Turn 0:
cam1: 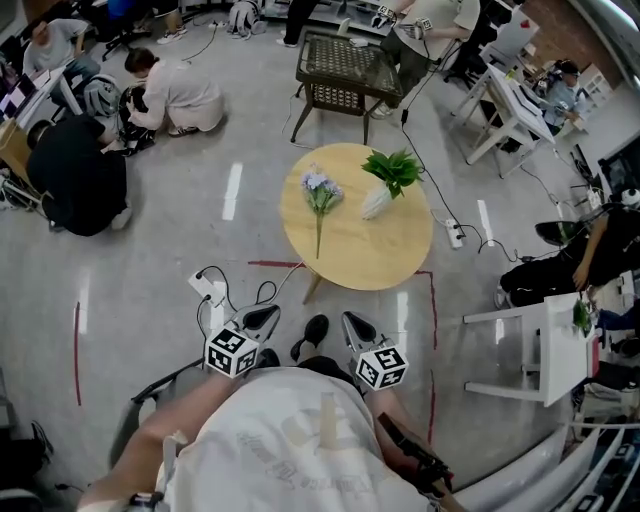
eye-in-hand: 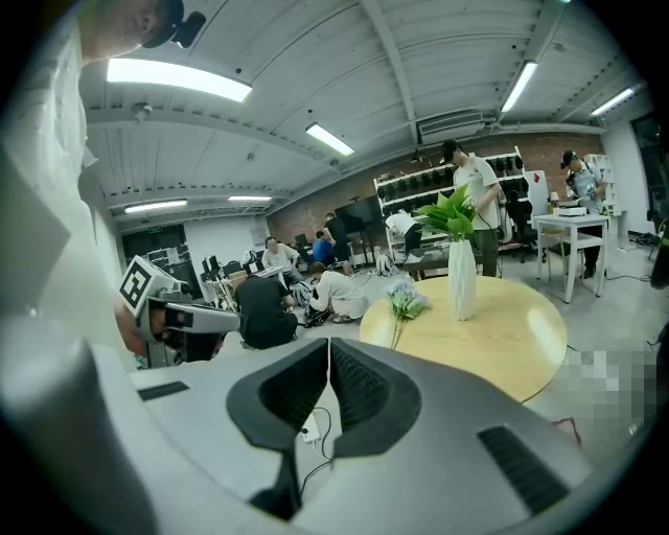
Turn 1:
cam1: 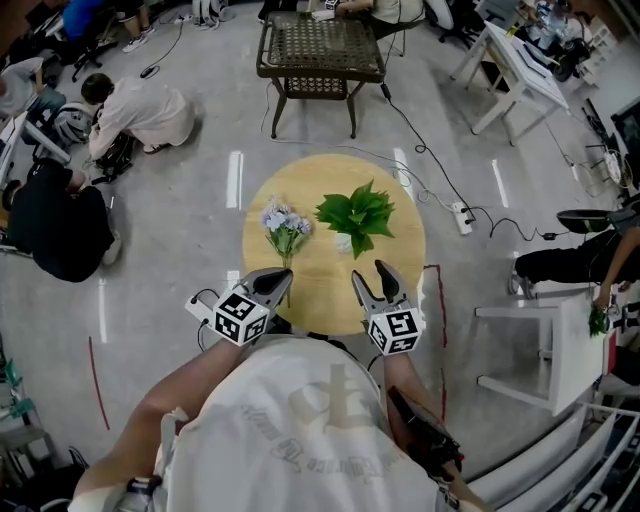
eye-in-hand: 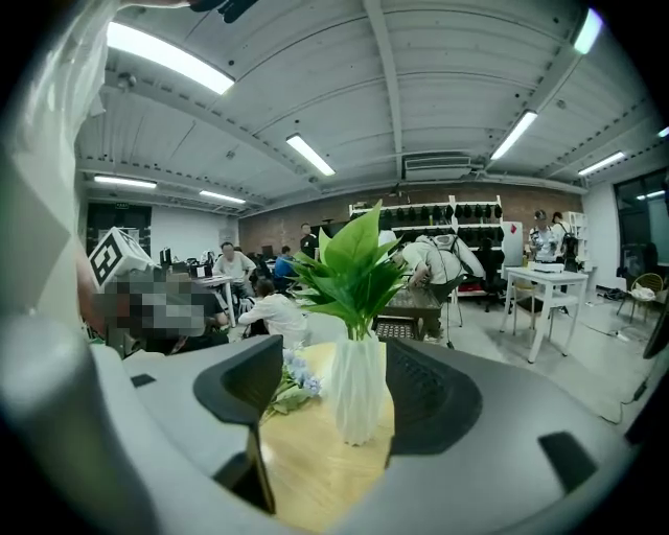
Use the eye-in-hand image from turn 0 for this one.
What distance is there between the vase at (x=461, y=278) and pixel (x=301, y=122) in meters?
about 2.9 m
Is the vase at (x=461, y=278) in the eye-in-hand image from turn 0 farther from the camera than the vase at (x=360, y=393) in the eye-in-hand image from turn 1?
yes
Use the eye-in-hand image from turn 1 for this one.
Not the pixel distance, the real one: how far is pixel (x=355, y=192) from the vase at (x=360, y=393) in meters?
about 4.0 m
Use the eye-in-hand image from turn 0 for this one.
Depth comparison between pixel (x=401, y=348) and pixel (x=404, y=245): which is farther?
pixel (x=404, y=245)
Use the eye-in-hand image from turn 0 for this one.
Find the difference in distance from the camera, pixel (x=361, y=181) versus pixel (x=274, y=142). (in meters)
about 1.6 m
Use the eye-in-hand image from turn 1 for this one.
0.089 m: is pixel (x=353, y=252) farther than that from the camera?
yes
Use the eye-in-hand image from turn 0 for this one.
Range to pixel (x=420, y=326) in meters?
about 0.4 m
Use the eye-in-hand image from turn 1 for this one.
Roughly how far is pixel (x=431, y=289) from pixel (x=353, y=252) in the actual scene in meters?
about 1.5 m
